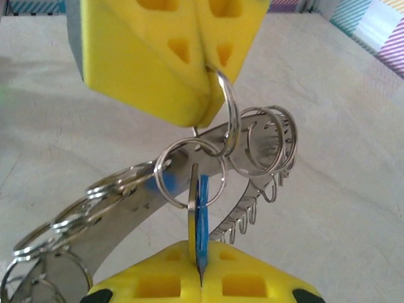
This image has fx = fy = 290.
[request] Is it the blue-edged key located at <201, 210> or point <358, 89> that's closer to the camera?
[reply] blue-edged key located at <201, 210>
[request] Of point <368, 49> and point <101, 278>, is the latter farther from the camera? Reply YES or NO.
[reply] NO
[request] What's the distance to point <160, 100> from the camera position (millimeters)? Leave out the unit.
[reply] 71
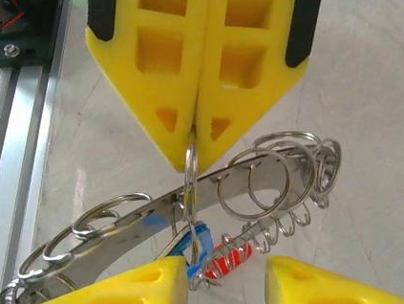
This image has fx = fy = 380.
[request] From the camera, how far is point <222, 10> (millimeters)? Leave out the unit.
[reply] 79
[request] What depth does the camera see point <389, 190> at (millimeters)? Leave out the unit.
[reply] 304
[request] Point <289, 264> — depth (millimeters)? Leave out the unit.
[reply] 84
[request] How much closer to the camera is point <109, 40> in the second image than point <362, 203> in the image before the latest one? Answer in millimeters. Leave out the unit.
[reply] 259
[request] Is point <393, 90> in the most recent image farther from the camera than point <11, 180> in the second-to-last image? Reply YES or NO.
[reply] YES
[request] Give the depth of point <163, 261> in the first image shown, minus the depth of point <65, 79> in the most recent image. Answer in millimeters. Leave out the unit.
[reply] -288
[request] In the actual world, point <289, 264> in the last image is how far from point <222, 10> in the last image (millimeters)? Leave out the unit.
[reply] 58
